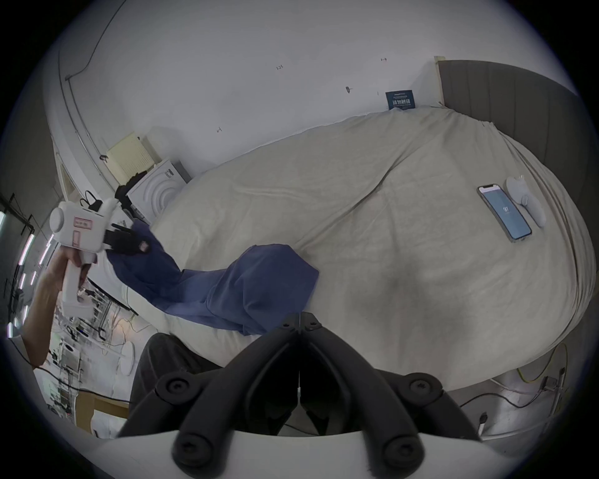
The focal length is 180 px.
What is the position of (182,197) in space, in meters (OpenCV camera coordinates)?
(-0.831, -0.298, 1.060)

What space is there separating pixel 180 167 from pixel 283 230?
1.830 meters

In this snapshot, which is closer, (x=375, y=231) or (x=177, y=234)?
(x=375, y=231)

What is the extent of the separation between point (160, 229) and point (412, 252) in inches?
46.26

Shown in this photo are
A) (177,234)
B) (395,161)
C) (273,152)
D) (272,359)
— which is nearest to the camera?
(272,359)

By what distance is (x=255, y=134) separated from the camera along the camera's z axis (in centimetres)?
115.8

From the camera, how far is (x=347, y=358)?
0.198ft

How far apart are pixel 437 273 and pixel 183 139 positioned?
1.923 meters

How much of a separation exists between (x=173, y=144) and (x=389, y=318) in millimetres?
2035

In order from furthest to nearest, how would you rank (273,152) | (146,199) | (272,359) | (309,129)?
1. (146,199)
2. (309,129)
3. (273,152)
4. (272,359)

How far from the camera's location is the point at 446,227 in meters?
0.234

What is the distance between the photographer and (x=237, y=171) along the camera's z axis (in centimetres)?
85.0

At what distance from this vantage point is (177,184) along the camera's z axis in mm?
1383

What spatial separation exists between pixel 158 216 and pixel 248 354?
1.480m

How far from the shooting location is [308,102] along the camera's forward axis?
921 millimetres

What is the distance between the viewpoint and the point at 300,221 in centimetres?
38.5

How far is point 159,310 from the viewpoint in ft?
1.363

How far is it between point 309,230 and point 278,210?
127mm

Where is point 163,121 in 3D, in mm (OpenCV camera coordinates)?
(-1285, -1116, 1083)

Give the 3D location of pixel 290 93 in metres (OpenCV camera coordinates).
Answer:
(-0.060, -0.942, 0.887)

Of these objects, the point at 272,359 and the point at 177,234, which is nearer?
the point at 272,359

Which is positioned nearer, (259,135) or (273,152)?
(273,152)

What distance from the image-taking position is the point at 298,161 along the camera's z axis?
0.610m
